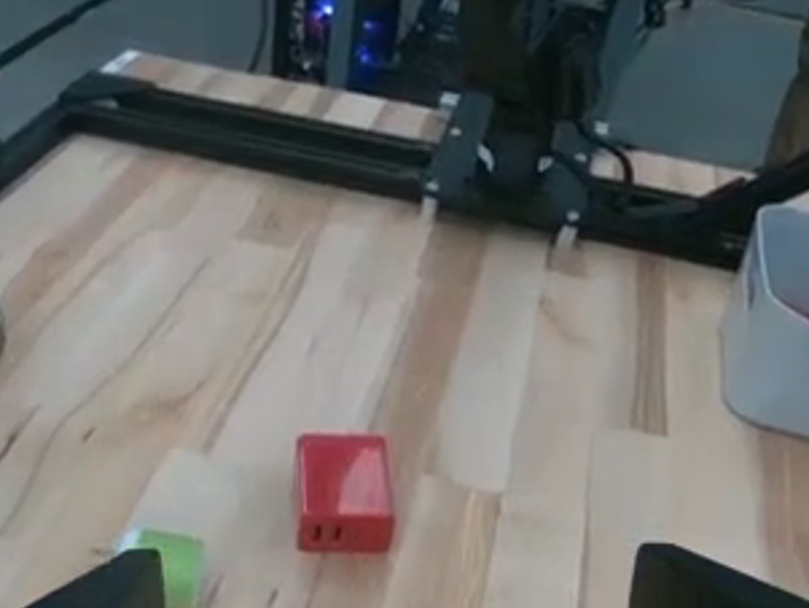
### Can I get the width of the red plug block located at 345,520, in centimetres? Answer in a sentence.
The physical width of the red plug block located at 345,520 comes out to 4.6cm.

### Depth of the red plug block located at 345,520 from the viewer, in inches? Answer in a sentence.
The red plug block located at 345,520 lies at roughly 16.6in from the camera.

